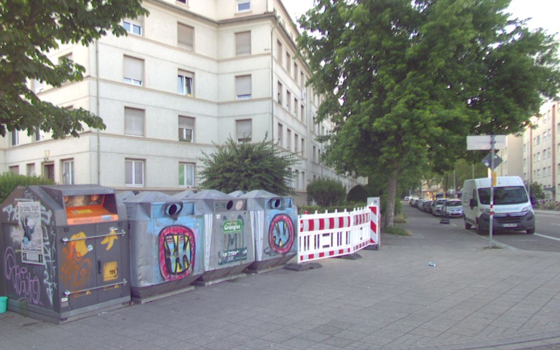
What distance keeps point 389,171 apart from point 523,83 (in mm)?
5399

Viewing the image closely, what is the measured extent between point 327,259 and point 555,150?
76.1 m

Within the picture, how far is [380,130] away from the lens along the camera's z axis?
720 inches

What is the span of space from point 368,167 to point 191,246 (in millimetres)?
13249

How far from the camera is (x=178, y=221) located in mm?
7395

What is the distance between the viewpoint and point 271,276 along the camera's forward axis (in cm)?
901

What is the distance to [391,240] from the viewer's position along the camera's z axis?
17.8 meters

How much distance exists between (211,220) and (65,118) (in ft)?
11.0

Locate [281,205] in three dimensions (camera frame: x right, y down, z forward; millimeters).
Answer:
(21, 604, 10122)

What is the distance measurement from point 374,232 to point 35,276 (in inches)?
389

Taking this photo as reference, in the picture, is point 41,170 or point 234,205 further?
point 41,170

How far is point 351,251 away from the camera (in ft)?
38.8

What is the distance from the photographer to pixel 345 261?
439 inches

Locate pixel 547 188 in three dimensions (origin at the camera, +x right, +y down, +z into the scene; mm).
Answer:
(40677, 2238, 83068)

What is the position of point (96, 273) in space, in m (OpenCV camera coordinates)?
(-2.48, 1.30, 6.24)

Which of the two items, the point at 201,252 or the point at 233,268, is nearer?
the point at 201,252

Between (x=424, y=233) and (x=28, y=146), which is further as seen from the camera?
(x=28, y=146)

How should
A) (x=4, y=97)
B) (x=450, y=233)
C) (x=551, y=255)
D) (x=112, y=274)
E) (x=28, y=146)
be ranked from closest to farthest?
(x=112, y=274) → (x=4, y=97) → (x=551, y=255) → (x=450, y=233) → (x=28, y=146)

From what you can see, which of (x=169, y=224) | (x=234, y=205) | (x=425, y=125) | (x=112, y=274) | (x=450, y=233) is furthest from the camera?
(x=450, y=233)

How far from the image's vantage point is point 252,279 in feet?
28.7

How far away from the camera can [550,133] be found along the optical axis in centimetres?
8049

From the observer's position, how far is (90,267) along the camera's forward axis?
618 cm

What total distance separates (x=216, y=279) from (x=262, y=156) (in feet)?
38.9
